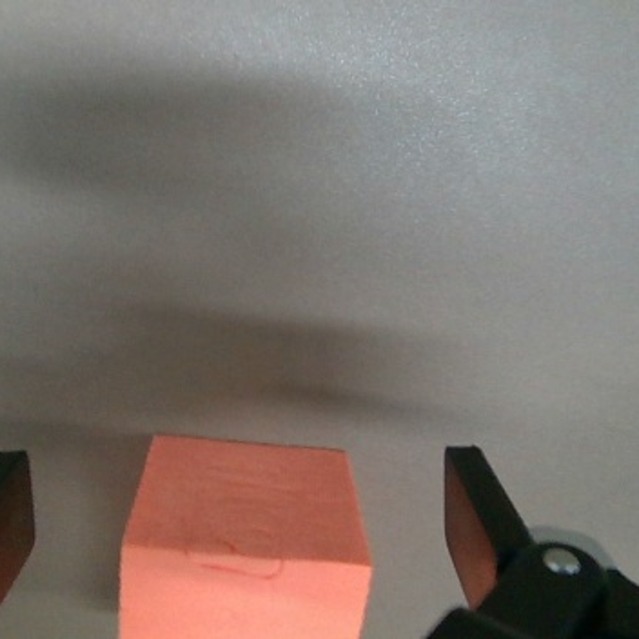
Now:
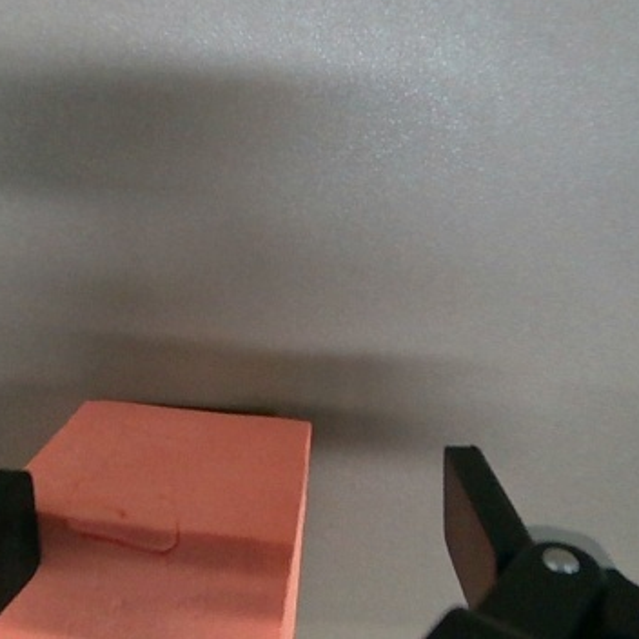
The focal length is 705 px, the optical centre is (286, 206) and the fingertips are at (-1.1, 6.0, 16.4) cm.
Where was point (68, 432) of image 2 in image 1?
[155, 471]
